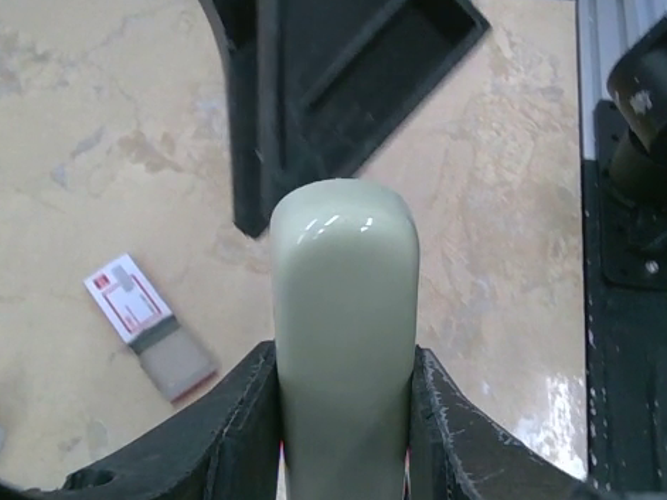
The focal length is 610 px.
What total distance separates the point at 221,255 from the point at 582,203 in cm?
30.5

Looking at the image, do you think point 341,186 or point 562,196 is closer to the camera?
point 341,186

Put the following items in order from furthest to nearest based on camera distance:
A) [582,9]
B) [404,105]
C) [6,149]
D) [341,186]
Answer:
[582,9], [6,149], [404,105], [341,186]

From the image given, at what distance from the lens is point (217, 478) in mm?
82

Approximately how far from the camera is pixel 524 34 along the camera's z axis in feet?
2.057

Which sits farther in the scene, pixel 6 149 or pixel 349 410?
pixel 6 149

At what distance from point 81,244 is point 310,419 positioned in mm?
435

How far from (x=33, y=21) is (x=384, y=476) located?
0.694 metres

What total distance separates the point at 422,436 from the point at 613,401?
1.191 feet

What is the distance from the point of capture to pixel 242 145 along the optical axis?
236mm

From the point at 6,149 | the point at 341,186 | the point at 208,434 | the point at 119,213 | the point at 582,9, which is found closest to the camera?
the point at 208,434

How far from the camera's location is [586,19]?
630 mm

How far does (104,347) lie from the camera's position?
1.498ft

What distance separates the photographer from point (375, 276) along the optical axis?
0.108 metres

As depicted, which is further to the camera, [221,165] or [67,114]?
[67,114]

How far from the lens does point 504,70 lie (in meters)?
0.599

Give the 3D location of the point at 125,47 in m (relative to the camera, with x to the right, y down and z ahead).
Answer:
(-0.211, -0.206, 0.639)

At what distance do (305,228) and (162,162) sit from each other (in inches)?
18.72

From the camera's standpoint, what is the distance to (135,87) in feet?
1.991

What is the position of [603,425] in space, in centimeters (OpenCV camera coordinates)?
(18.5, 12.0, 40.0)

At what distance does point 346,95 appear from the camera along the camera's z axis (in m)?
0.173

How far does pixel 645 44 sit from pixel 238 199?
0.324 m

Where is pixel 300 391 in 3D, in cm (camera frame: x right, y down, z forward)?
(-0.6, 2.8, 12.0)
